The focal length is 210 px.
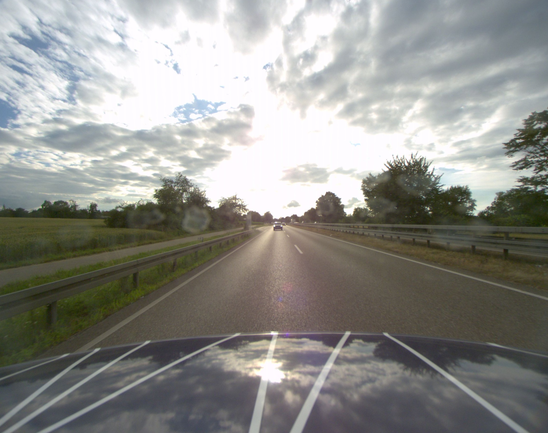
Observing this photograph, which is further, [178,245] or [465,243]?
[178,245]

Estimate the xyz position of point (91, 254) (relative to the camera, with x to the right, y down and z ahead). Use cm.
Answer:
(-1082, 228, 1272)

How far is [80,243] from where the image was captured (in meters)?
13.3

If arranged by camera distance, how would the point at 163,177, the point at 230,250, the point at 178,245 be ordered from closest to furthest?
the point at 230,250 → the point at 178,245 → the point at 163,177

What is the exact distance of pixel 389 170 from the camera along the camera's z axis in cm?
3766

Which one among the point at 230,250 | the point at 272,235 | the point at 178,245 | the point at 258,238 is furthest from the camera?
the point at 272,235

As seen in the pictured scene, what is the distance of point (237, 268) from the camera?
7.94 m

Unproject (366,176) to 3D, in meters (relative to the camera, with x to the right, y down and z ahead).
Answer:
(17.89, -7.57, 41.15)

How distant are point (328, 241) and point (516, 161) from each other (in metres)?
17.8

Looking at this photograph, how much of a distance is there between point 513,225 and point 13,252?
2544 inches

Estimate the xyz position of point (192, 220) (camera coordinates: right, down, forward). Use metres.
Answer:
(-12.33, 0.58, 32.24)

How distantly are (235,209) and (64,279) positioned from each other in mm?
53512

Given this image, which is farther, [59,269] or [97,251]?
[97,251]

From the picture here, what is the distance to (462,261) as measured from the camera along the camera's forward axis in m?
7.63

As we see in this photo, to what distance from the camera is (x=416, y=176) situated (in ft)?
101

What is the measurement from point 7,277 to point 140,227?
60.7 feet

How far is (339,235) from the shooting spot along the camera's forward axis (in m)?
20.7

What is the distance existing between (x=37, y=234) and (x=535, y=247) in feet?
81.3

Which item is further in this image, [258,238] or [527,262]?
[258,238]

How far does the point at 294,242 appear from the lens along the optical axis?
1649 centimetres

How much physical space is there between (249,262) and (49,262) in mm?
9921

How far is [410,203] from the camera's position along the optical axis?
2895 centimetres

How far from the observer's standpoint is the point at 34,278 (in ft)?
25.6
